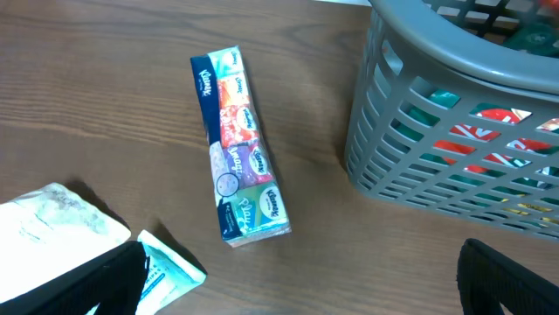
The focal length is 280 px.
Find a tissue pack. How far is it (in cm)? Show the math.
Location: (249, 201)
Endpoints: (209, 153), (262, 139)
Size in pixels = √((262 − 209)² + (153 − 139)²) = 55 px
Real size ≈ 6.4 cm
Depth = focal length × real size ÷ size in pixels = 280 × 6.4 ÷ 55 = 32.6 cm
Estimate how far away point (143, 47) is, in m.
0.48
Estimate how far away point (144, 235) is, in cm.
31.5
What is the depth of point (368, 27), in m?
0.52
